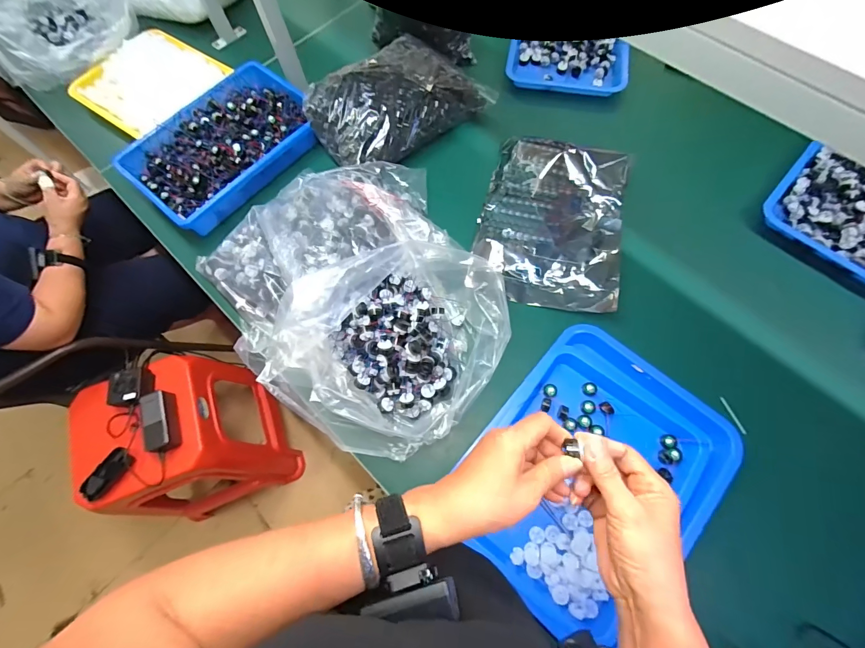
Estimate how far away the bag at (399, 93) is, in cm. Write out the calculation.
Edges: (321, 144), (453, 62)
True size ≈ 31.2 cm
Apparent size = √((453 − 321)² + (144 − 62)²) = 155 px
Focal length ≈ 380 px
Distance from the camera = focal length × true size / apparent size = 380 × 31.2 / 155 = 76.5 cm
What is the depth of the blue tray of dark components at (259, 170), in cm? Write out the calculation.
Edges: (154, 205), (296, 88)
True size ≈ 37.9 cm
Apparent size = √((296 − 154)² + (205 − 88)²) = 184 px
Distance from the camera = focal length × true size / apparent size = 380 × 37.9 / 184 = 78.3 cm
